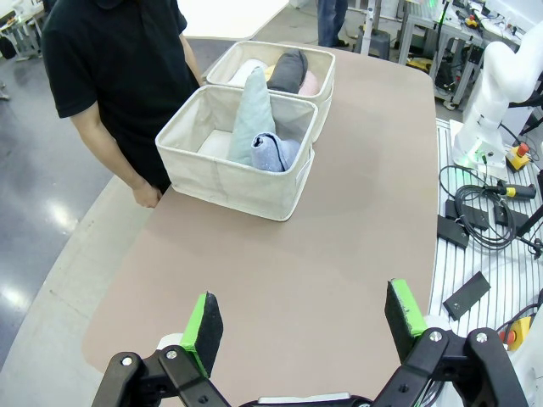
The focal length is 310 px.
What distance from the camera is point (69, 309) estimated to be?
133.1 centimetres

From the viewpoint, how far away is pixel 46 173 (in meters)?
1.927

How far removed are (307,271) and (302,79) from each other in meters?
0.476

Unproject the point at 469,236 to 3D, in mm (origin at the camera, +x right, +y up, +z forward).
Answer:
(560, -83, 734)

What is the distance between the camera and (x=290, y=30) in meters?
3.127

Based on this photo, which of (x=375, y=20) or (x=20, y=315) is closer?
(x=20, y=315)

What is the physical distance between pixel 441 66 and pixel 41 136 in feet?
11.764

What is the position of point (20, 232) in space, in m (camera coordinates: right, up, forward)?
(-1.721, -0.181, 1.625)

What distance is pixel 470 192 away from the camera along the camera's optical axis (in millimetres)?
813

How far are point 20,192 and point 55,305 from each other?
1.109 metres

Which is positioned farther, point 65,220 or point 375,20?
point 375,20

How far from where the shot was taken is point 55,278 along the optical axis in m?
1.435

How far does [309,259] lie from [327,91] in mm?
397

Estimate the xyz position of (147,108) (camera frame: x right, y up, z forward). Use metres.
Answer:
(-0.310, 0.249, 0.709)

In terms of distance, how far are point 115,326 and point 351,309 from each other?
0.434 metres

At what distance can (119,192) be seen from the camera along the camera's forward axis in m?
1.781

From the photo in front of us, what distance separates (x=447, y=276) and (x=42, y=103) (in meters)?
3.663

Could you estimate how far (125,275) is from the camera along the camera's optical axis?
0.551 meters

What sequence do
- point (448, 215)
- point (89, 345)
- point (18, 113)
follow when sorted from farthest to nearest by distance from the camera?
1. point (18, 113)
2. point (448, 215)
3. point (89, 345)

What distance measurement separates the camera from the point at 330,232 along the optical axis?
60.0 centimetres

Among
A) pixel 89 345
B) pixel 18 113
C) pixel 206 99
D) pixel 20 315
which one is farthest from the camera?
pixel 18 113

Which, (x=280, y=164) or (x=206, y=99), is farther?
(x=206, y=99)

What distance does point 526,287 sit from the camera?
2.083 feet
